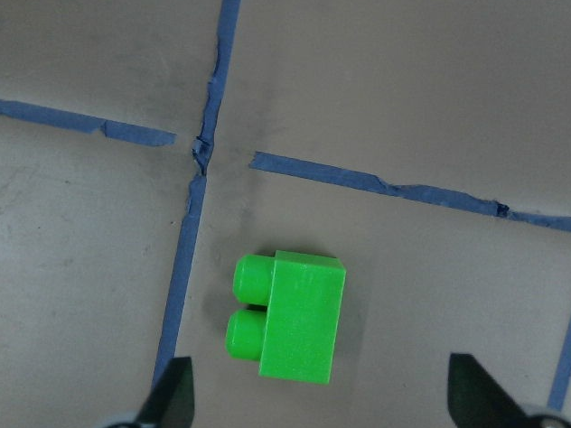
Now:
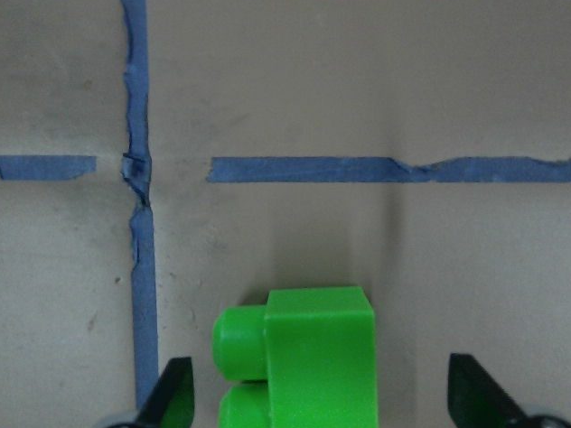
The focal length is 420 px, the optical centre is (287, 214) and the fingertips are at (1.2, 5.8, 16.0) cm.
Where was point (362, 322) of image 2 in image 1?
[337, 277]
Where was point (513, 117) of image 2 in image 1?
[461, 165]
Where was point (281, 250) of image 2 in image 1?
[289, 224]
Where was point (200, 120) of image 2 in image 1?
[253, 125]
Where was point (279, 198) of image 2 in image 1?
[295, 188]
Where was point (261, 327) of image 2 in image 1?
[270, 268]
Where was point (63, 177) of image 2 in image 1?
[150, 144]
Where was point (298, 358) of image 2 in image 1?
[291, 292]
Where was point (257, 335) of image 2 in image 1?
[267, 273]
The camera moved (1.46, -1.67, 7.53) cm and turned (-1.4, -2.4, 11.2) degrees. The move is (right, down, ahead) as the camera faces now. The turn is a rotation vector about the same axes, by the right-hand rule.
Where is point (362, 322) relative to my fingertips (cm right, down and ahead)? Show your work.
In image 1: (337, 277)
Lens distortion: small
With the camera's turn undone = (337, 277) rotated by (1.4, 2.4, -11.2) degrees = (365, 254)
Shift in y = 254 - 322 = -68 px
Pixels from centre = 254 - 214 = 40 px
Depth = (focal length * move down - pixels from centre * move ahead) / shift = (420 * (-1.67) - 40 * 7.53) / (-68) = (-701.4 - 301.2) / (-68) = -1002.6 / (-68) = 14.7 cm
Right of the camera = (x - centre x) * depth / focal length = (362 - 287) * 14.7 / 420 = 2.6 cm
Down from the camera = (y - centre y) * depth / focal length = (322 - 214) * 14.7 / 420 = 3.8 cm
Offset = (right, down, depth) - fingertips = (2.6, 3.8, 14.7) - (1.2, 5.8, 16.0) = (1.4, -2.0, -1.3) cm
Between the fingers? no
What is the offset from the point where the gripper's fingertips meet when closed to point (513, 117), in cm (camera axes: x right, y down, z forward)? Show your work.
In image 1: (461, 165)
Lens distortion: small
With the camera's turn undone = (461, 165) rotated by (1.4, 2.4, -11.2) degrees = (468, 118)
Shift in x = 468 - 513 = -45 px
Pixels from centre = 468 - 287 = 181 px
Depth = (focal length * move right - pixels from centre * move ahead) / shift = (420 * 1.46 - 181 * 7.53) / (-45) = (613.2 - 1362.93) / (-45) = -749.73 / (-45) = 16.7 cm
Right of the camera = (x - centre x) * depth / focal length = (513 - 287) * 16.7 / 420 = 9.0 cm
Down from the camera = (y - centre y) * depth / focal length = (117 - 214) * 16.7 / 420 = -3.9 cm
Offset = (right, down, depth) - fingertips = (9.0, -3.9, 16.7) - (1.2, 5.8, 16.0) = (7.8, -9.7, 0.7) cm
Between the fingers? no
